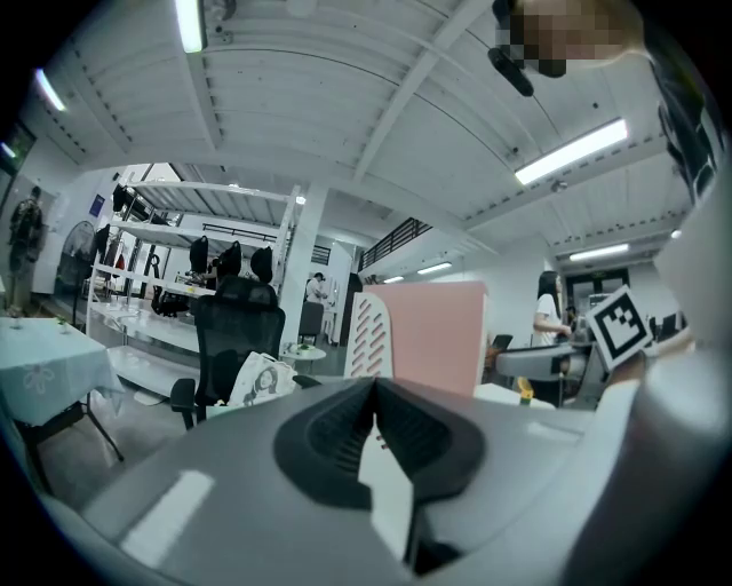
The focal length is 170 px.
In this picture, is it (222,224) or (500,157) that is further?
(222,224)

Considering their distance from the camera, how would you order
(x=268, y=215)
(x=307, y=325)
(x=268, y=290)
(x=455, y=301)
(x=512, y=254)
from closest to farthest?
(x=455, y=301) < (x=268, y=290) < (x=268, y=215) < (x=307, y=325) < (x=512, y=254)

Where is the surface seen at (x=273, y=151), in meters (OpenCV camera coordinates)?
(-1.189, -1.740, 1.607)

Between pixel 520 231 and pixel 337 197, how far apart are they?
5.592 meters

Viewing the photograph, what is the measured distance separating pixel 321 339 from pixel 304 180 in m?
3.241

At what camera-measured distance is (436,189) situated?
213.5 centimetres

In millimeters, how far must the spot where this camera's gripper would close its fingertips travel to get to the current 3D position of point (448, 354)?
165

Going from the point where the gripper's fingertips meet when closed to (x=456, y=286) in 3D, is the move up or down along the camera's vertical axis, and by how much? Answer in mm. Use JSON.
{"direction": "up", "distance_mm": 62}

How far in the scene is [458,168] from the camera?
5.588 ft

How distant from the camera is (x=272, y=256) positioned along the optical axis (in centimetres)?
114.7

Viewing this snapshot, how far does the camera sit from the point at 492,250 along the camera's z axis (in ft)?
9.802

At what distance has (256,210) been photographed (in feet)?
4.568

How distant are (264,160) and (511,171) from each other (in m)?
2.969

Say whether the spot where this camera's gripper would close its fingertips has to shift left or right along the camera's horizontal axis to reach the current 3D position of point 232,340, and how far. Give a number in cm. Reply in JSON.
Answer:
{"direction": "left", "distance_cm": 75.3}

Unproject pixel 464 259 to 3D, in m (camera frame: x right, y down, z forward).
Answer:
(2.363, -0.839, 3.967)

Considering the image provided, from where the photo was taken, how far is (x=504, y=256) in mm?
3020

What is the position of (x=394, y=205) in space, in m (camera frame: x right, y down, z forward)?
(0.335, -1.247, 2.295)

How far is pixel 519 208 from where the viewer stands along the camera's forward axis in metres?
1.818

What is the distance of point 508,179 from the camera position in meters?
1.604

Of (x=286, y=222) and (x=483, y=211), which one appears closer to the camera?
(x=286, y=222)

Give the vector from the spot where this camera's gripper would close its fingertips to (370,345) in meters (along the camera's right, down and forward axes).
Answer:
(-0.009, 0.049, 0.218)

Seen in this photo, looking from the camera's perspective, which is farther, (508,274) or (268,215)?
(508,274)

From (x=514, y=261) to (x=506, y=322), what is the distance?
4.005 feet

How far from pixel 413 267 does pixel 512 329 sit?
318.7cm

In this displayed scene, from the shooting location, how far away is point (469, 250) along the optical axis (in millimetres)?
3709

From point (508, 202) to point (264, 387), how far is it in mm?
3355

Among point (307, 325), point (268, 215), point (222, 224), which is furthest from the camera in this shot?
point (222, 224)
